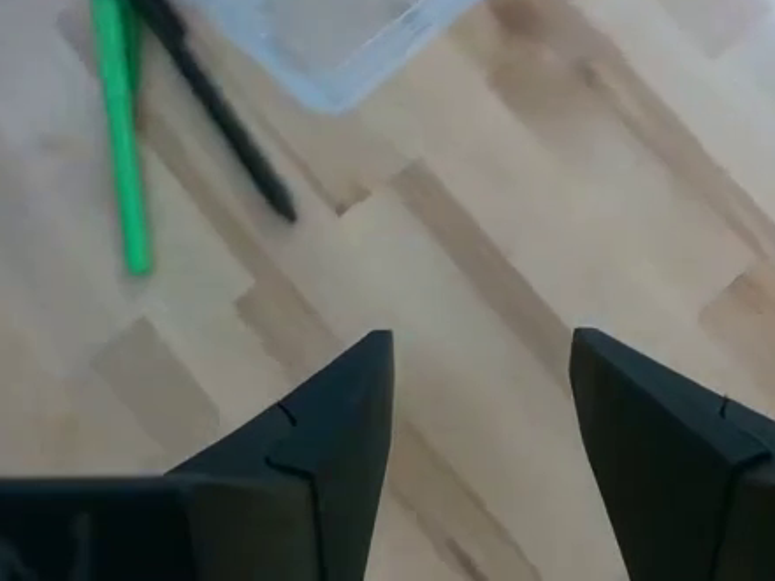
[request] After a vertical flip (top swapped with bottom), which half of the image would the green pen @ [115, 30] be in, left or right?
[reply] Left
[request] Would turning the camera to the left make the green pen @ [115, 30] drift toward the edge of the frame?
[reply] No
